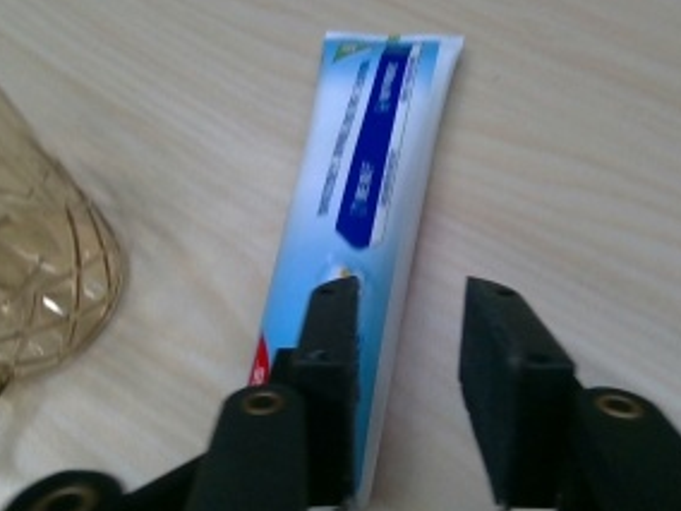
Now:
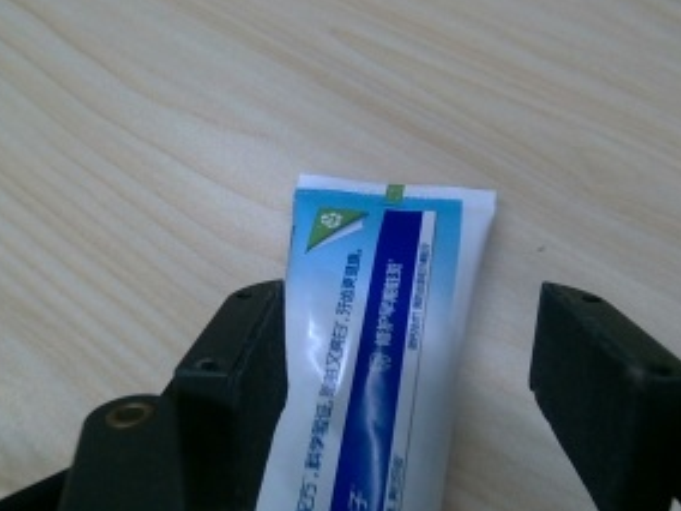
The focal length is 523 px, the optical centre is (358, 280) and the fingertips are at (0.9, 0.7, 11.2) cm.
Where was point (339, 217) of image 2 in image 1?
[355, 45]
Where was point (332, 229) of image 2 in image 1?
[349, 51]
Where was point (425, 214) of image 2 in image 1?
[413, 48]
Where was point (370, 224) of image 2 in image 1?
[375, 52]
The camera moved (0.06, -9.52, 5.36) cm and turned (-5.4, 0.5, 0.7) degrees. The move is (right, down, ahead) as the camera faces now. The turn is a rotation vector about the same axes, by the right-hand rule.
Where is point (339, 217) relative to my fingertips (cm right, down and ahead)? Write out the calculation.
Match in image 1: (355, 45)
Lens distortion: small
With the camera's turn undone = (355, 45) rotated by (5.4, -0.5, -0.7) degrees = (347, -17)
Shift in y = -17 − 217 = -234 px
Pixels from centre = -17 − 280 = -297 px
Depth = (focal length × move down − pixels from centre × move ahead) ÷ shift = (523 × (-9.52) − (-297) × 5.36) ÷ (-234) = (-4978.96 − (-1591.92)) ÷ (-234) = -3387.04 ÷ (-234) = 14.5 cm
Right of the camera = (x − centre x) × depth ÷ focal length = (339 − 358) × 14.5 ÷ 523 = -0.5 cm
Down from the camera = (y − centre y) × depth ÷ focal length = (217 − 280) × 14.5 ÷ 523 = -1.7 cm
Offset = (right, down, depth) − fingertips = (-0.5, -1.7, 14.5) − (0.9, 0.7, 11.2) = (-1.4, -2.4, 3.3) cm
Is that point where the fingertips would close? no
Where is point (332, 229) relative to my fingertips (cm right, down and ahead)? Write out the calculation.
Match in image 1: (349, 51)
Lens distortion: small
With the camera's turn undone = (349, 51) rotated by (5.4, -0.5, -0.7) degrees = (341, -10)
Shift in y = -10 − 229 = -239 px
Pixels from centre = -10 − 280 = -290 px
Depth = (focal length × move down − pixels from centre × move ahead) ÷ shift = (523 × (-9.52) − (-290) × 5.36) ÷ (-239) = (-4978.96 − (-1554.4)) ÷ (-239) = -3424.56 ÷ (-239) = 14.3 cm
Right of the camera = (x − centre x) × depth ÷ focal length = (332 − 358) × 14.3 ÷ 523 = -0.7 cm
Down from the camera = (y − centre y) × depth ÷ focal length = (229 − 280) × 14.3 ÷ 523 = -1.4 cm
Offset = (right, down, depth) − fingertips = (-0.7, -1.4, 14.3) − (0.9, 0.7, 11.2) = (-1.6, -2.1, 3.1) cm
Is that point where the fingertips would close? no
